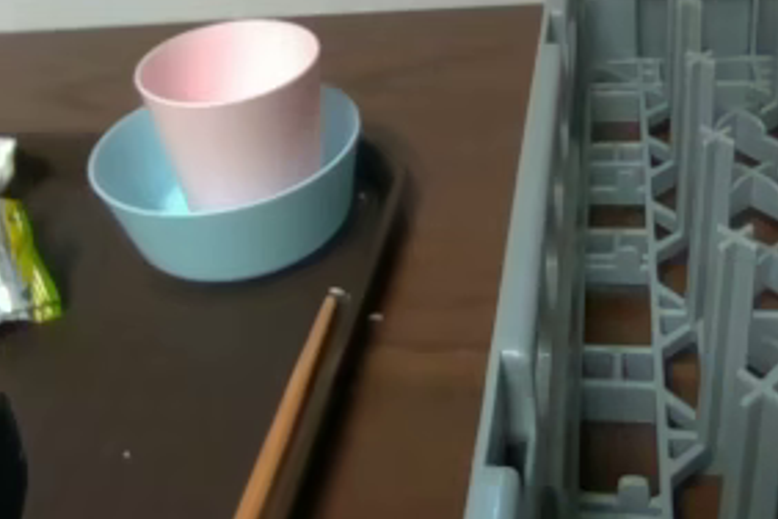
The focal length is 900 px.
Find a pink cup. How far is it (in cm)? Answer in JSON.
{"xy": [266, 51], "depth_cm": 38.8}
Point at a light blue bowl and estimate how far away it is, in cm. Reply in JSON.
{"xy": [222, 244], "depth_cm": 36.0}
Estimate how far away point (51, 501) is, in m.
0.29
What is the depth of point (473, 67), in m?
0.54
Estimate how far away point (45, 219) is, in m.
0.44
